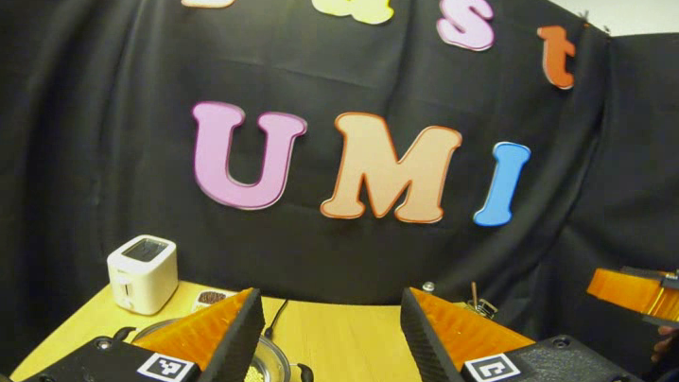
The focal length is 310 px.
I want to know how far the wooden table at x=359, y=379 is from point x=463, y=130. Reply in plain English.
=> The Euclidean distance from the wooden table at x=359, y=379 to point x=463, y=130 measures 77.4 cm.
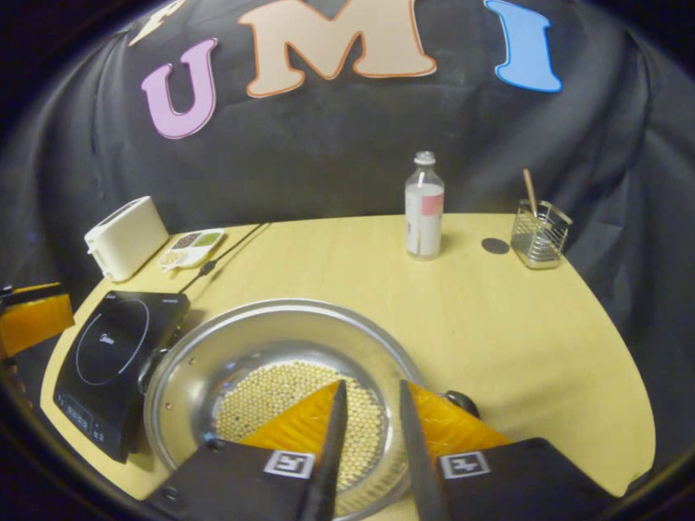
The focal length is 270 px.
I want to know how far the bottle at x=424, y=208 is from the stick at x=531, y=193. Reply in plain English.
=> The Euclidean distance from the bottle at x=424, y=208 to the stick at x=531, y=193 measures 21.6 cm.
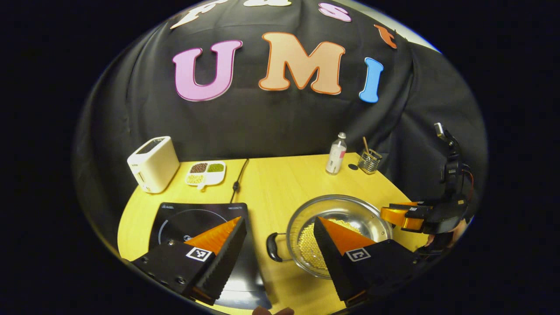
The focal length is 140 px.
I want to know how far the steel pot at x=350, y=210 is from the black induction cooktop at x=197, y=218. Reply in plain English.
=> The Euclidean distance from the steel pot at x=350, y=210 to the black induction cooktop at x=197, y=218 measures 40.5 cm.
